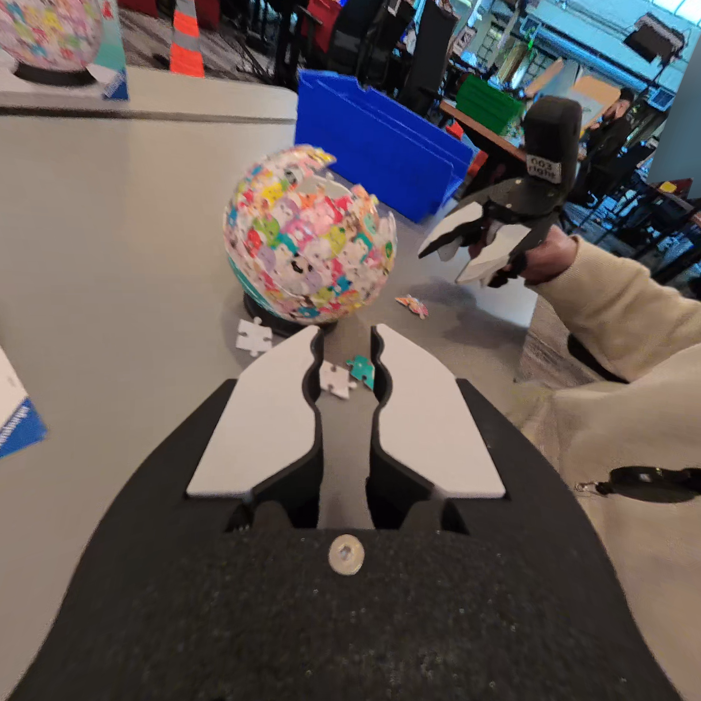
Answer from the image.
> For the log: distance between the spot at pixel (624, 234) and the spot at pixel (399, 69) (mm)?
4171
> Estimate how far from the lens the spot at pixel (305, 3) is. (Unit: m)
2.479
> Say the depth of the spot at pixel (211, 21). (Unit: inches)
134.0
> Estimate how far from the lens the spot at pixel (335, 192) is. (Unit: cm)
17.5
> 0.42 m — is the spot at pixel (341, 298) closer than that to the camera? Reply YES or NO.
YES
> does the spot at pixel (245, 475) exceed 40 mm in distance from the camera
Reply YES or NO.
YES
